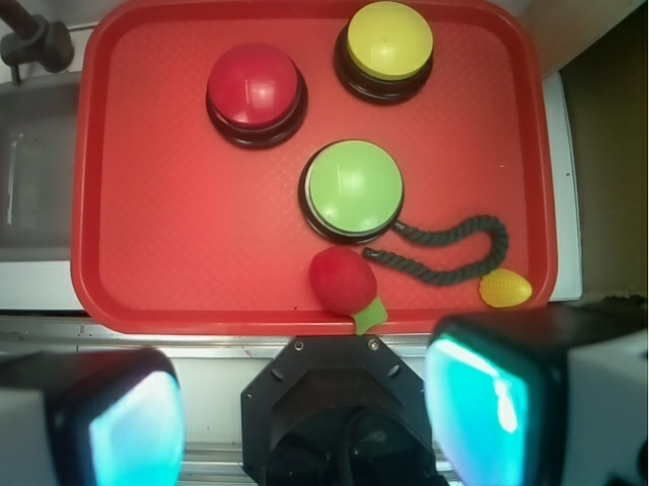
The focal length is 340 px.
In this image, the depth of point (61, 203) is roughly 28.7 centimetres.
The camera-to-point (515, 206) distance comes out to 29.1 centimetres.
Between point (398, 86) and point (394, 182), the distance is 8.5 centimetres.
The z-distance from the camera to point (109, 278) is 28.0 centimetres.
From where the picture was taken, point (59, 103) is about 29.3 centimetres away.
